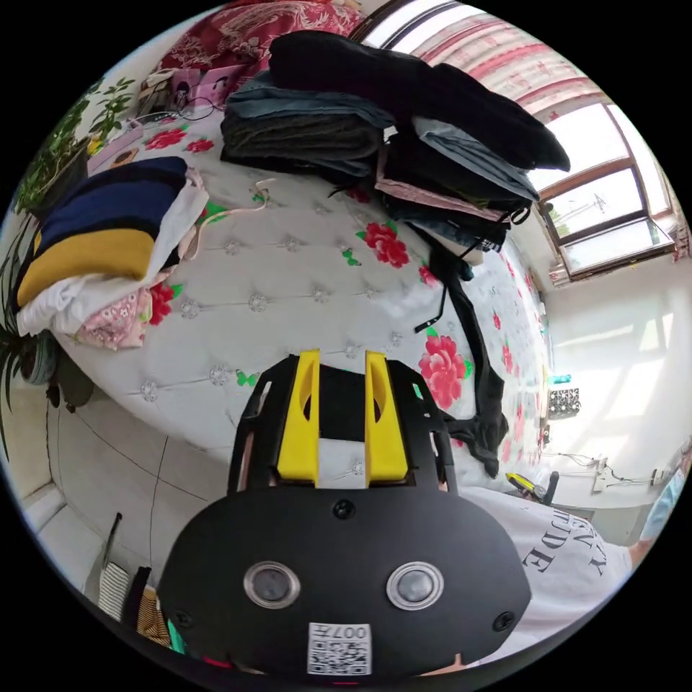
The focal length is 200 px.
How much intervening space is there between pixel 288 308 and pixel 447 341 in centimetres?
42.7

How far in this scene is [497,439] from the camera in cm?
56.7

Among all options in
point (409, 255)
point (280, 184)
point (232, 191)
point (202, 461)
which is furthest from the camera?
point (409, 255)

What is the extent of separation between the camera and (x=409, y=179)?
0.352 m

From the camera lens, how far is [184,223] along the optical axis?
0.210 m

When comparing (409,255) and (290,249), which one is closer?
(290,249)

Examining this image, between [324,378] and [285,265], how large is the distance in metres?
0.219

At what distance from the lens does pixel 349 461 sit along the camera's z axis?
34.2cm

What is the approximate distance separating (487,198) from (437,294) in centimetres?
29.9

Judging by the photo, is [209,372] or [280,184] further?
[280,184]

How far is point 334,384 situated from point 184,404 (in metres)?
0.251

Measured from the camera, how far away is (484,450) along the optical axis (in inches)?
21.27

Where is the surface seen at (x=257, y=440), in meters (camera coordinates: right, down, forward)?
(-0.034, 0.034, 0.068)

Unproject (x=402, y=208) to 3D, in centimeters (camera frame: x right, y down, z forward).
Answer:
(14.5, -37.2, 44.4)

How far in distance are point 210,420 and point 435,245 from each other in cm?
73.4

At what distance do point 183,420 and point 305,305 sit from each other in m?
0.280

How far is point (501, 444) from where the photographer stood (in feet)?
2.117

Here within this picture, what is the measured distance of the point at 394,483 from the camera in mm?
60

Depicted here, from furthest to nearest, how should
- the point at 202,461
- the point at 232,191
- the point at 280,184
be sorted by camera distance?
the point at 280,184 → the point at 232,191 → the point at 202,461

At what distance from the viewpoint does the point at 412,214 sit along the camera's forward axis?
17.75 inches

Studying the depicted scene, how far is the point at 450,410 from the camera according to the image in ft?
1.611

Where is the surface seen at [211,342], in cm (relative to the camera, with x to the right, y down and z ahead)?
(-21.0, -1.4, 27.3)
